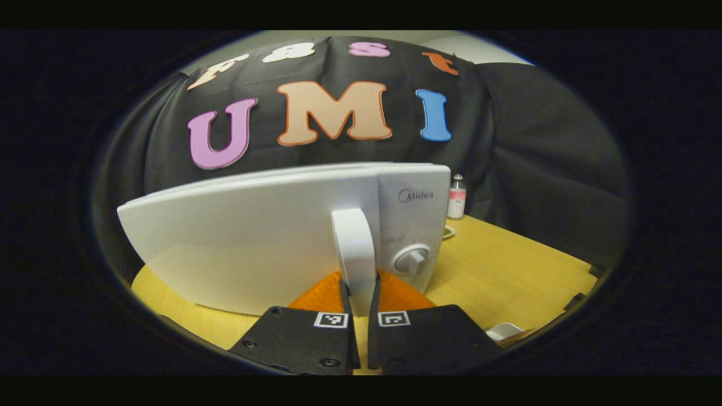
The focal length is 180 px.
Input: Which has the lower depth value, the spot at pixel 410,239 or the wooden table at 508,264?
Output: The spot at pixel 410,239.
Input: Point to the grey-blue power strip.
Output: No grey-blue power strip visible.
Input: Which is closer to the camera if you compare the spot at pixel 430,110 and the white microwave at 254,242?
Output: The white microwave at 254,242.
